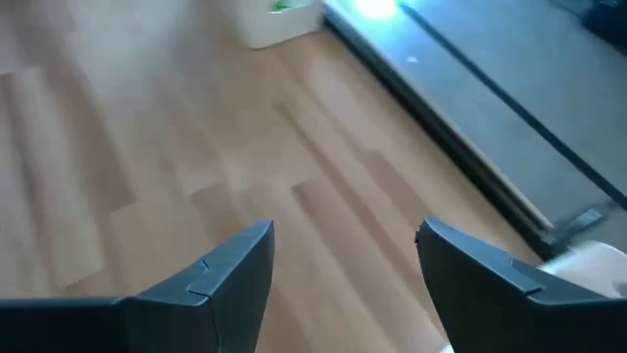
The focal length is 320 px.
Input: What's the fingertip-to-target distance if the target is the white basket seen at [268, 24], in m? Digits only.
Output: 0.367
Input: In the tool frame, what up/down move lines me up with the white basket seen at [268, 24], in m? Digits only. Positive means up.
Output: 0.097
